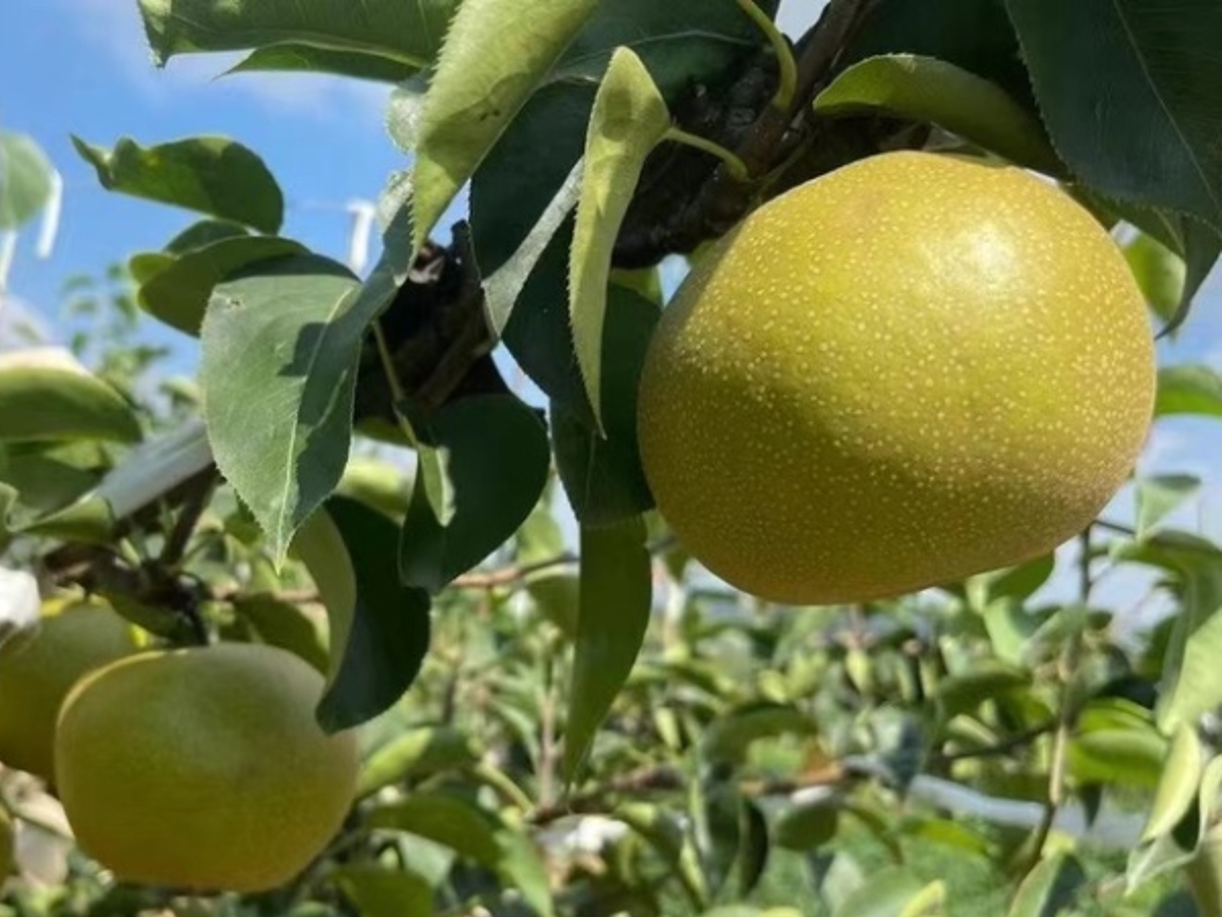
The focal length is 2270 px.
Question: Judging by the image, how wide do you think the large pear at pixel [897, 382] is? [metres] Number only.
Answer: 0.105

